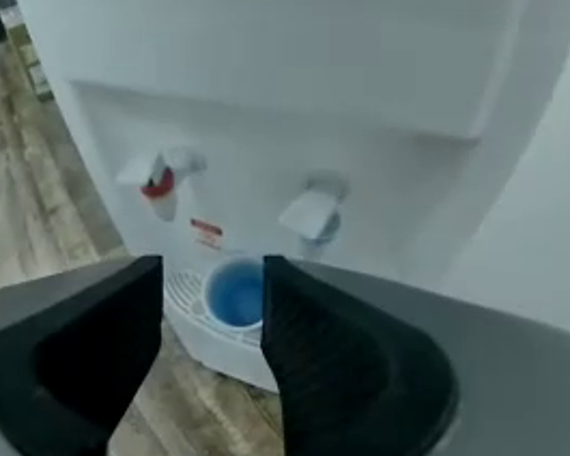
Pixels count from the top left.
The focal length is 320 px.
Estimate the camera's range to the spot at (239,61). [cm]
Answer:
13 cm
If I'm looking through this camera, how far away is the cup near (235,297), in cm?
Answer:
35 cm
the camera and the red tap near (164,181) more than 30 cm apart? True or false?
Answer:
False
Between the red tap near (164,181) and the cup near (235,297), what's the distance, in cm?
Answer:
18 cm
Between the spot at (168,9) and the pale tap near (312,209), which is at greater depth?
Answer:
The pale tap near (312,209)
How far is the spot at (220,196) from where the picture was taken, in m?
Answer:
0.27 m
